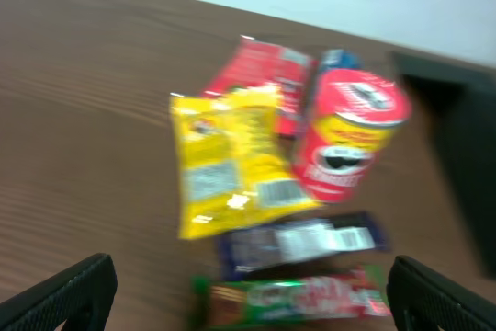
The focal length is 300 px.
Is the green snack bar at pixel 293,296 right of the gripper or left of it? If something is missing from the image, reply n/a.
right
